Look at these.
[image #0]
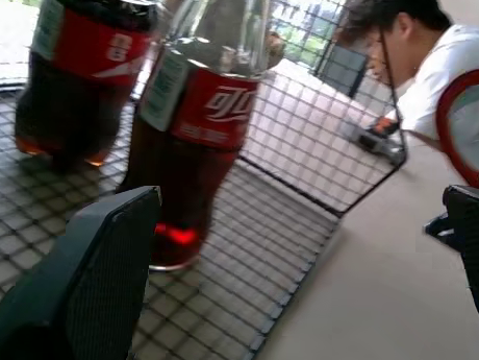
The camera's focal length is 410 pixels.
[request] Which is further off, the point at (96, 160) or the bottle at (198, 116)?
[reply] point at (96, 160)
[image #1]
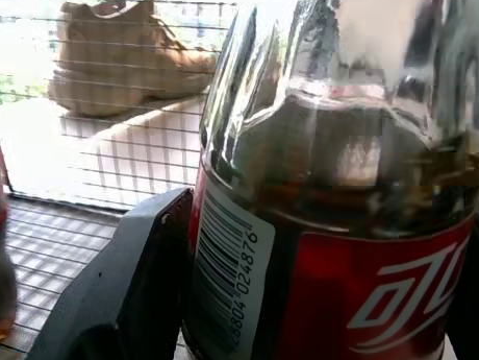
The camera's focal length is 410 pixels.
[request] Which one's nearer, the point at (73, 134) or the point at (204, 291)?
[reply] point at (204, 291)
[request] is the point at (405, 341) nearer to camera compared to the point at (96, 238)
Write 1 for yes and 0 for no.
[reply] 1
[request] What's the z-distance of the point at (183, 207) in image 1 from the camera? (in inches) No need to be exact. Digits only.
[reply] 3
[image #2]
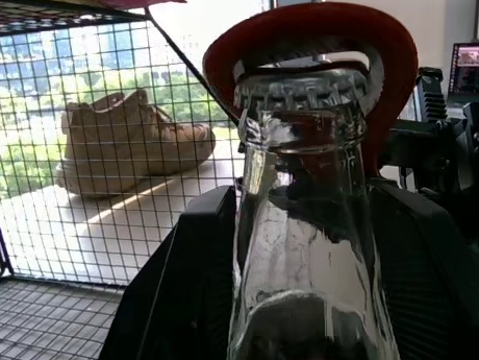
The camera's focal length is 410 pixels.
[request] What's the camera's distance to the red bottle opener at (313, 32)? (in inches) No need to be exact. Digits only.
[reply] 3
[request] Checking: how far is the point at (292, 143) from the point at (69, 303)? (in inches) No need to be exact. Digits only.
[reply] 12
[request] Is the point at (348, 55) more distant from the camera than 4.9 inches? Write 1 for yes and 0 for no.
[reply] 0
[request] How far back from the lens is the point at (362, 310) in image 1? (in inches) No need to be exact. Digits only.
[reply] 2
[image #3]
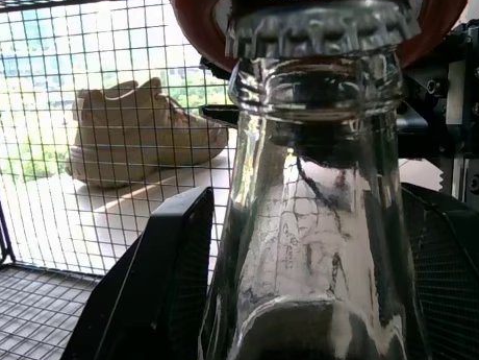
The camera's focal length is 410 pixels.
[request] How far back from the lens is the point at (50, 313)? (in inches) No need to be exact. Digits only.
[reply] 11
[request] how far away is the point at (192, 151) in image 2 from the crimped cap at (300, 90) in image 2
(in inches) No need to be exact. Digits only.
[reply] 22
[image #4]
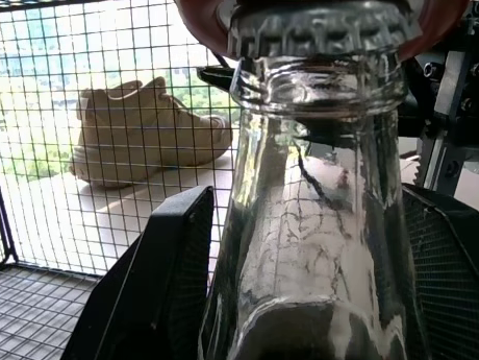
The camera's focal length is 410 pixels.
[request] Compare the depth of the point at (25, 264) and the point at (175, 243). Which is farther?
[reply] point at (25, 264)
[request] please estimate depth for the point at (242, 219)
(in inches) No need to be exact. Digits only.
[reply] 3
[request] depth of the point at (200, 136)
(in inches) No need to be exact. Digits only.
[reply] 23
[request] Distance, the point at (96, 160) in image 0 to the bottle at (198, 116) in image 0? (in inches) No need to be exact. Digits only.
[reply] 4
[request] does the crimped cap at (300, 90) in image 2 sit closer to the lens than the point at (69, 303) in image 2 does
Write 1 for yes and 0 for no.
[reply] 1
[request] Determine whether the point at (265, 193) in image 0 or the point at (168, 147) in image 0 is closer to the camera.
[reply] point at (168, 147) in image 0
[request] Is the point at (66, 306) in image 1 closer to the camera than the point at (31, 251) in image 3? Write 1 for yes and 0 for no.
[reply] 1
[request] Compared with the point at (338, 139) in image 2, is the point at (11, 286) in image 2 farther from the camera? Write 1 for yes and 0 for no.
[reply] 1
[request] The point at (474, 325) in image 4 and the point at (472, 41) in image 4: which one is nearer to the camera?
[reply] point at (474, 325) in image 4
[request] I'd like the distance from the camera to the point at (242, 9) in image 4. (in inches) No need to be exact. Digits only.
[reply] 3
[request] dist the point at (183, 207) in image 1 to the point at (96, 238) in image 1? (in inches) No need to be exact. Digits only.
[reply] 8
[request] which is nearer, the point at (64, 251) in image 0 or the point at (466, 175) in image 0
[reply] point at (64, 251) in image 0
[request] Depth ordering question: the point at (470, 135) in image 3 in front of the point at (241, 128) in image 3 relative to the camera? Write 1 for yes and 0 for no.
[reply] 0
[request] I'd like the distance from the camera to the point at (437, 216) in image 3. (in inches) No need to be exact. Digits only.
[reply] 3
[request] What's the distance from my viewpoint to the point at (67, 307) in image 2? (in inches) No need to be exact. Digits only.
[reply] 12
